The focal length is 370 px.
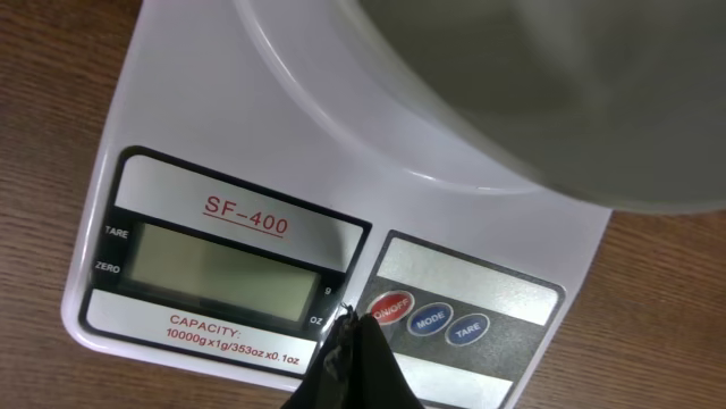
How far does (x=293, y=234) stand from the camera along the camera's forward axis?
0.106m

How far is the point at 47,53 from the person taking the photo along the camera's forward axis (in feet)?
0.345

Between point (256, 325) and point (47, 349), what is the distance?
0.068m

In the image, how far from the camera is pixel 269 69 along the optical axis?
9.3cm

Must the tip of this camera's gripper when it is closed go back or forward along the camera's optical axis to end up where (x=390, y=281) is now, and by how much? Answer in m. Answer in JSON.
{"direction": "forward", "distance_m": 0.020}

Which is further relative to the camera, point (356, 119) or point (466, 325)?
point (466, 325)

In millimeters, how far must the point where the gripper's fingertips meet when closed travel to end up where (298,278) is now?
26

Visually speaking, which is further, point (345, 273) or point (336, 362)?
point (345, 273)

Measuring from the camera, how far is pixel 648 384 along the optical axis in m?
0.171

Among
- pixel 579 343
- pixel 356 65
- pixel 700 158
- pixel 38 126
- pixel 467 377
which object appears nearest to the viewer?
pixel 700 158

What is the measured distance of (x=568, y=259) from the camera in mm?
126

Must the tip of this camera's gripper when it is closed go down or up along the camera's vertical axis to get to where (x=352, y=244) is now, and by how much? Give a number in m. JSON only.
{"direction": "up", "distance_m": 0.022}

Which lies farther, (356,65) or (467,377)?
(467,377)

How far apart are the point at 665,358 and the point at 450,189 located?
0.151m

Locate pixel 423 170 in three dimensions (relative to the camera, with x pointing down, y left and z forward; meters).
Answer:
(-0.010, -0.017, 0.106)

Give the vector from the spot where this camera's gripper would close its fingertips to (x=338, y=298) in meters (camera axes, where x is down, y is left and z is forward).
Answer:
(-0.005, 0.007, 0.019)

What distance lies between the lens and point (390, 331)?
0.393 feet

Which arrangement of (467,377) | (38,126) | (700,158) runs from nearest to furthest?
(700,158) → (38,126) → (467,377)

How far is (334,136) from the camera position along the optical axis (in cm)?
10.0

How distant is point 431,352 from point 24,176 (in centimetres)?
13.8

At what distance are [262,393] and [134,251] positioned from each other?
0.069 meters

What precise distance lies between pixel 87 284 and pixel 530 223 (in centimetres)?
13.2

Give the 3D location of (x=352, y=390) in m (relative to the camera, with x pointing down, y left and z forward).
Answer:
(0.030, 0.002, 0.060)

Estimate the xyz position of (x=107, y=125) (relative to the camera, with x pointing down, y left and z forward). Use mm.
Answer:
(-20, 65, 92)

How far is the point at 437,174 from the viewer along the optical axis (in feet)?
0.351

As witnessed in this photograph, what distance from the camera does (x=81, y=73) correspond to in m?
0.107
